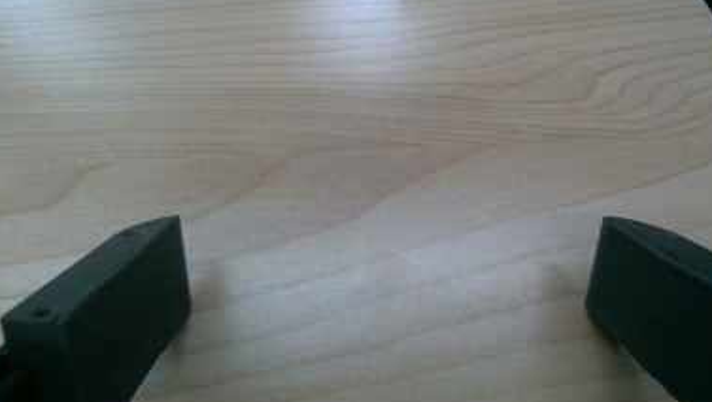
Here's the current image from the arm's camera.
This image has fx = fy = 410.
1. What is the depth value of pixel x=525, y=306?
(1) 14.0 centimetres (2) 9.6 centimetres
2
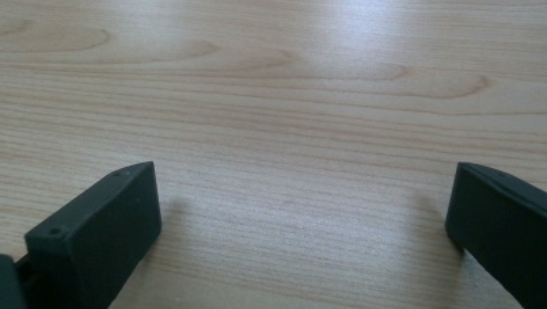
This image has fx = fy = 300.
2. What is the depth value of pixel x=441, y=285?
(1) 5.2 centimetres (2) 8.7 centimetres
2
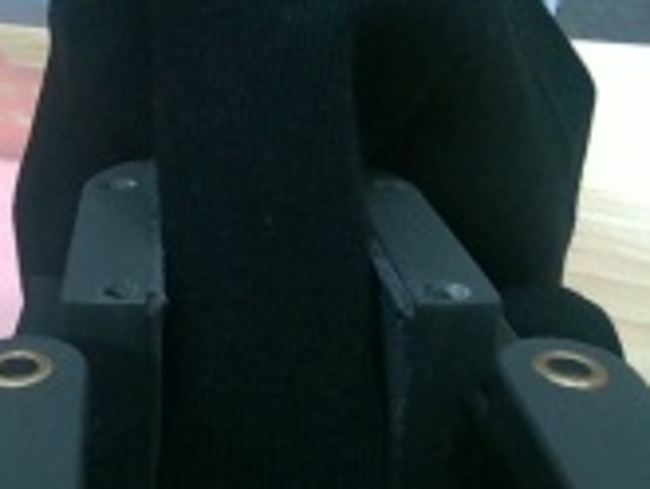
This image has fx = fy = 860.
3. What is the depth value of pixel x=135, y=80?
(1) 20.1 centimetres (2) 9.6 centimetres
2
